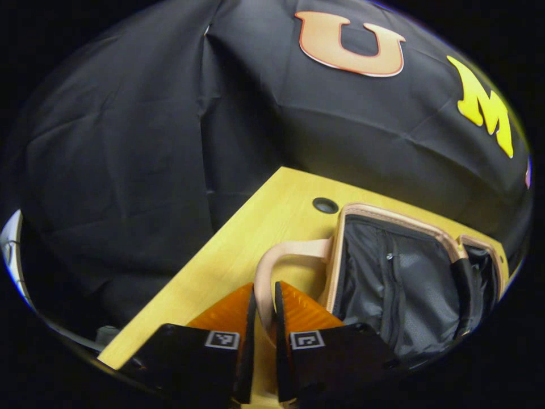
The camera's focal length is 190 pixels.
- Does pixel column 238, row 96 or the wooden table seen at column 243, row 249 sit farther from the camera?
= pixel column 238, row 96
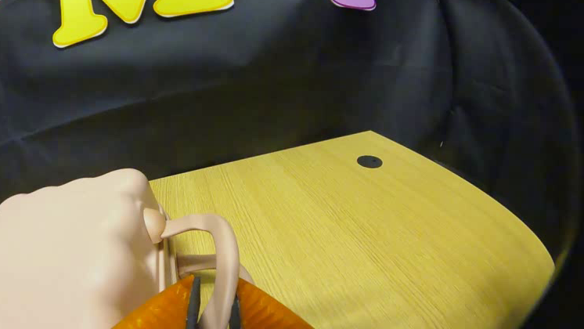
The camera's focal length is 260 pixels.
- Does the rounded pale suitcase seen at column 48, row 283 or pixel column 288, row 199 sit farther from the camera?
= pixel column 288, row 199
